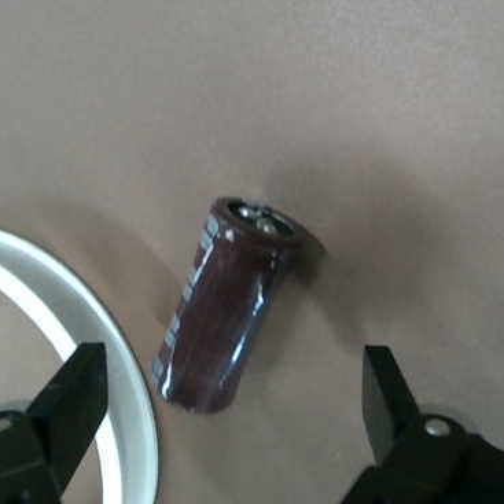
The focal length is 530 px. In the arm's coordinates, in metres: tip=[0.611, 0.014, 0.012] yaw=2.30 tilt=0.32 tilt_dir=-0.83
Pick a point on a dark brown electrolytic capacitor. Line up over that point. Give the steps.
Dark brown electrolytic capacitor: at (228, 305)
Spot straight below the gripper: (233, 381)
Error right in the picture ~ 0.003 m
Error up in the picture ~ 0.027 m
Picture right, in the arm's axes = (cos(yaw), sin(yaw)) = (cos(2.30), sin(2.30)) = (-0.666, 0.746)
Picture up, in the arm's axes = (-sin(yaw), cos(yaw)) = (-0.746, -0.666)
Move = error right * picture right + error up * picture up = 0.003 * (-0.666, 0.746) + 0.027 * (-0.746, -0.666) = (-0.022, -0.016) m
Target = tip + move = (0.611, 0.014) + (-0.022, -0.016) = (0.589, -0.002) m
Distance to move = sqrt((-0.022)**2 + (-0.016)**2) = 0.027 m
Lined up before the move (within 0.02 m)? 0.027 >= 0.02, so no
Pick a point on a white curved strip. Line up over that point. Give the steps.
White curved strip: at (84, 312)
Spot straight below the gripper: (233, 381)
Error right in the picture ~ -0.062 m
Error up in the picture ~ 0.012 m
Picture right, in the arm's axes = (cos(yaw), sin(yaw)) = (cos(2.30), sin(2.30)) = (-0.666, 0.746)
Picture up, in the arm's axes = (-sin(yaw), cos(yaw)) = (-0.746, -0.666)
Move = error right * picture right + error up * picture up = -0.062 * (-0.666, 0.746) + 0.012 * (-0.746, -0.666) = (0.032, -0.054) m
Target = tip + move = (0.611, 0.014) + (0.032, -0.054) = (0.643, -0.040) m
Distance to move = sqrt(0.032**2 + (-0.054)**2) = 0.063 m
Lined up before the move (within 0.02 m)? 0.063 >= 0.02, so no
